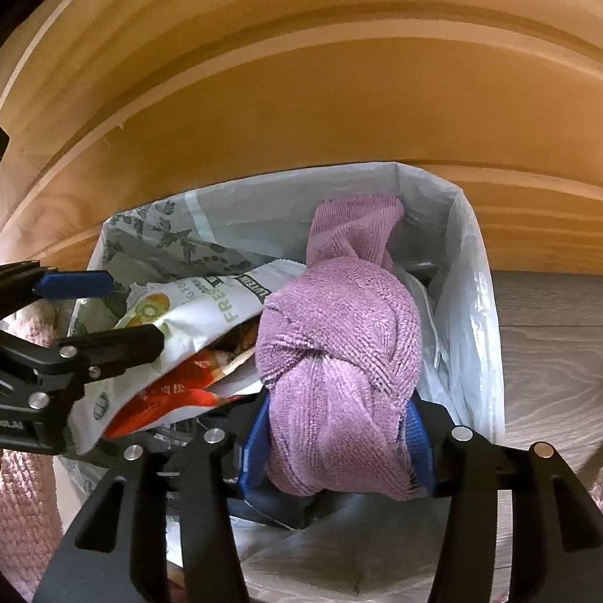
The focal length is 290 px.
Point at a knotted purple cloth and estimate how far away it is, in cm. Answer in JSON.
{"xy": [342, 371], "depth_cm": 8.8}
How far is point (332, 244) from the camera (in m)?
0.12
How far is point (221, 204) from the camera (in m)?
0.15
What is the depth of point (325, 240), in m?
0.13
